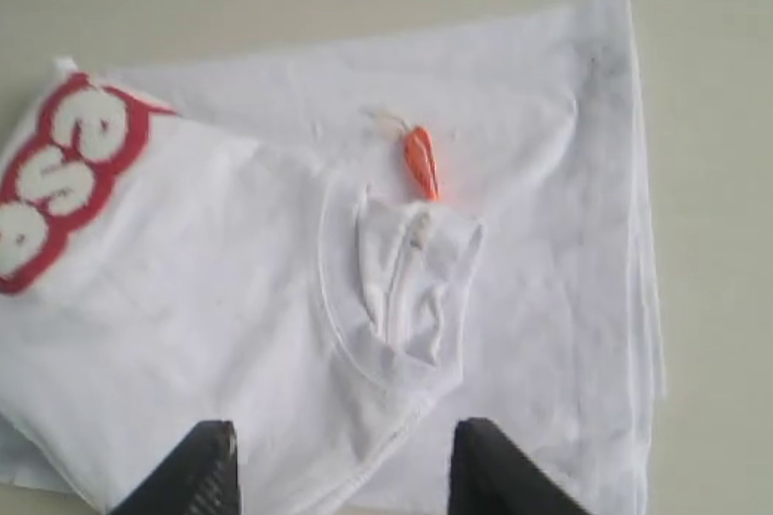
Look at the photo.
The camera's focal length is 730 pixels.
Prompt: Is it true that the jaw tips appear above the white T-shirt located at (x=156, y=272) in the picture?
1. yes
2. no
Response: 2. no

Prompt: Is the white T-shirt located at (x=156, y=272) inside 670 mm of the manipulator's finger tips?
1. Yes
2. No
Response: 1. Yes

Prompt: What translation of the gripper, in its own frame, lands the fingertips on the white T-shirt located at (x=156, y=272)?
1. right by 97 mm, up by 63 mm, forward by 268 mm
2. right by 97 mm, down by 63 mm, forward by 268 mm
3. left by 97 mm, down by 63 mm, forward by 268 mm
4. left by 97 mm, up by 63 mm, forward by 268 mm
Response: 3. left by 97 mm, down by 63 mm, forward by 268 mm

